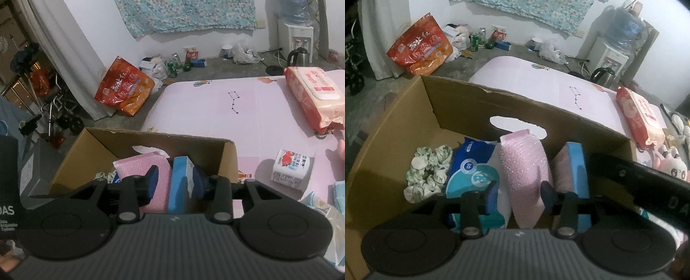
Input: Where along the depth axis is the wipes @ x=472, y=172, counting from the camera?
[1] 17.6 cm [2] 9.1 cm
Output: [1] 17.6 cm
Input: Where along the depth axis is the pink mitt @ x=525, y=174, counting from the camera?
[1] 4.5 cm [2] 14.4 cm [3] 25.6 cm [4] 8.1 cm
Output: [2] 14.4 cm
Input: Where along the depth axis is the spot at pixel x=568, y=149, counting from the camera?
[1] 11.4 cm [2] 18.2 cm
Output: [2] 18.2 cm
